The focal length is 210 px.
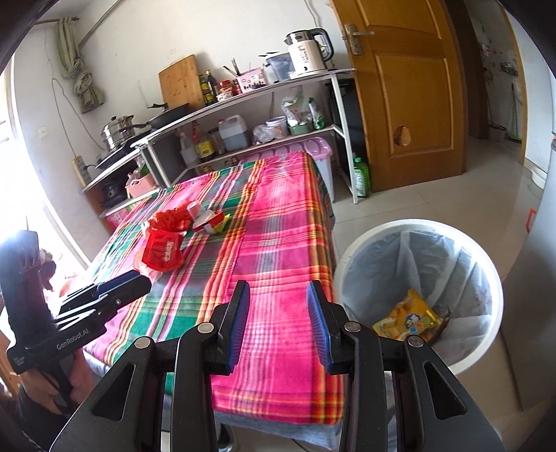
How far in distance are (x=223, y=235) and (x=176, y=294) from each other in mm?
120

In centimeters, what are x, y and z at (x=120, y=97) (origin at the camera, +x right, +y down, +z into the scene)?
(-121.8, -106.8, 106.7)

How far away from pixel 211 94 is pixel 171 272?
1.276 m

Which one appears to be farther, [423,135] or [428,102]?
[423,135]

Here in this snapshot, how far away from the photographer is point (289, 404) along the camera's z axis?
4.93 inches

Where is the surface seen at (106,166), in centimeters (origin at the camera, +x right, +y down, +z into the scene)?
(-108.5, -43.0, 99.3)

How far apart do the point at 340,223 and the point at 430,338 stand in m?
0.851

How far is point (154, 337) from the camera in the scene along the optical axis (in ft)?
0.674

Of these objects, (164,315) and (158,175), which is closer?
(164,315)

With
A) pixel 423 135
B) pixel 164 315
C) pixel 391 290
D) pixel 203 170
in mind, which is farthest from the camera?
pixel 203 170

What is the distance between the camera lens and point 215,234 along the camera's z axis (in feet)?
1.123

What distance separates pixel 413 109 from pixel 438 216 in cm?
60.1

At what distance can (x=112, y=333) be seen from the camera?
0.221 metres

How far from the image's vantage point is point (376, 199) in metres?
1.134

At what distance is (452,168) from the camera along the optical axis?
1.026 meters

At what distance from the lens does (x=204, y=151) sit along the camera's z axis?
1245mm

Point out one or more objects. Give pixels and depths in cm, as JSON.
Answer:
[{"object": "yellow packet", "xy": [407, 318], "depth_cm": 29.8}, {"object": "white bin", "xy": [420, 289], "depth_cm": 32.7}]

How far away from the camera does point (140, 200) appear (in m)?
1.125
